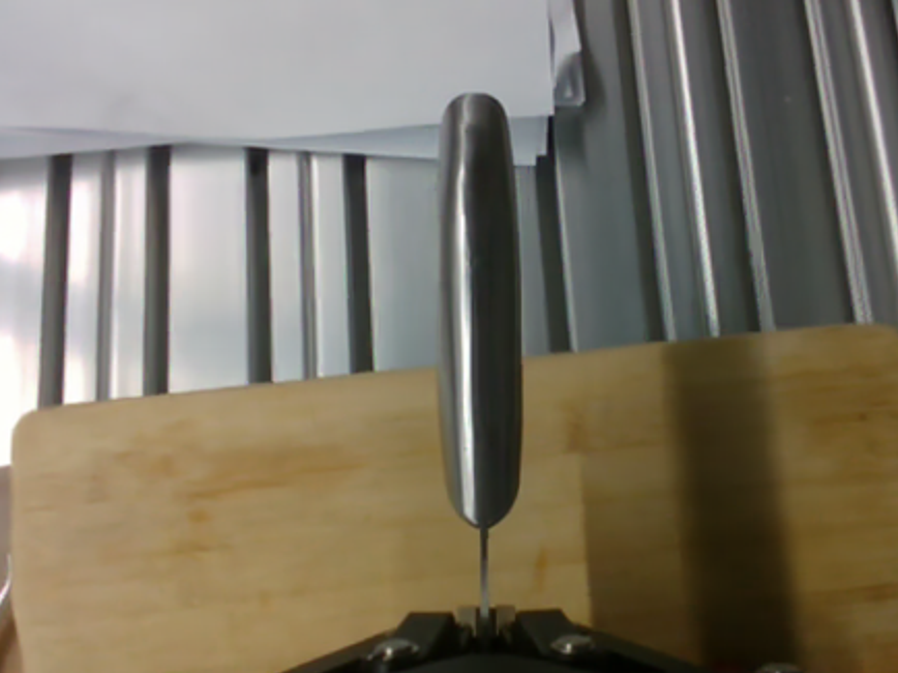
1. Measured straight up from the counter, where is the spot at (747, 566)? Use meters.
Its height is 0.018 meters.
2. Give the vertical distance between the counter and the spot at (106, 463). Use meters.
Its height is 0.020 meters.
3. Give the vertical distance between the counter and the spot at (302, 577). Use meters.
Its height is 0.019 meters.
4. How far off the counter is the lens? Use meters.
The camera is at 0.362 meters.
